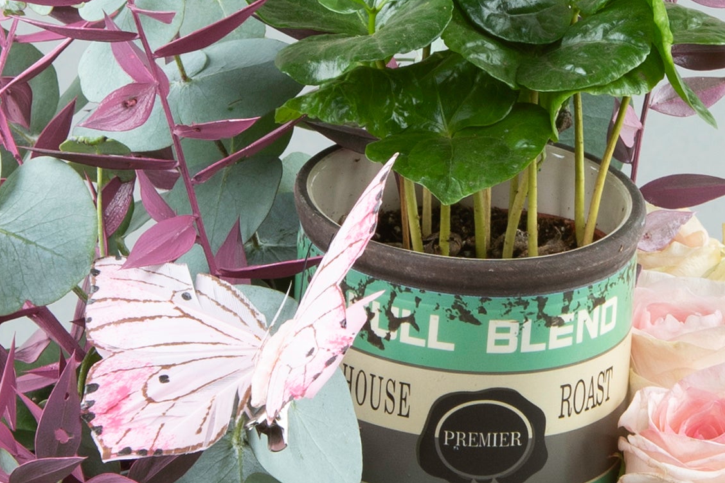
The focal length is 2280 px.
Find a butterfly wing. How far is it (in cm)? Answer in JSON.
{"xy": [319, 315], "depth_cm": 61.6}
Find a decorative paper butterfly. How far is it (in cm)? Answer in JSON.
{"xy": [213, 345], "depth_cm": 66.1}
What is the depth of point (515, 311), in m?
0.74
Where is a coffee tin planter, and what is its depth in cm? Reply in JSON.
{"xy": [487, 381], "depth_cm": 74.4}
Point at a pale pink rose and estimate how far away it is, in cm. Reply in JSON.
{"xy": [696, 473], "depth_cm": 76.3}
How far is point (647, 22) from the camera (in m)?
0.71
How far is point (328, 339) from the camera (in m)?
0.61
